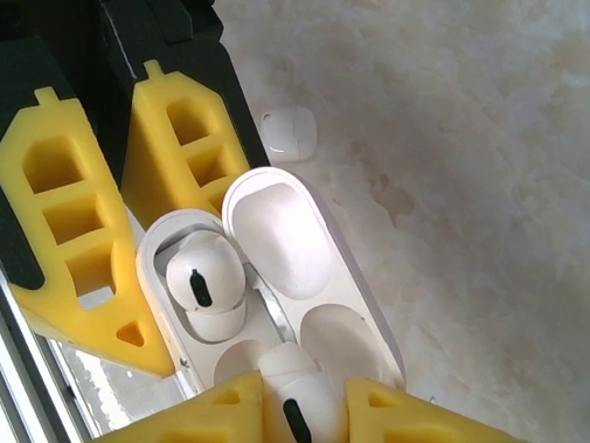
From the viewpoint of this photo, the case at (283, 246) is 9.6 centimetres away.
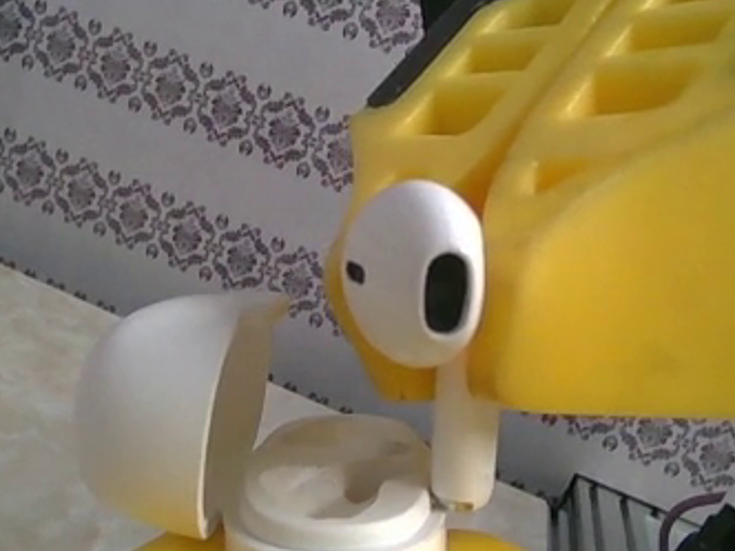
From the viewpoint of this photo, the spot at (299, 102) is 79.9 centimetres away.
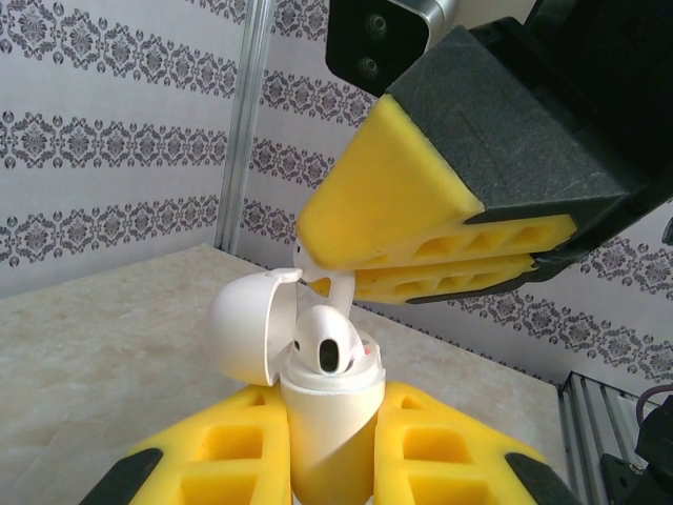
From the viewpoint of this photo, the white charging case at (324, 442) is 7.3 centimetres away.
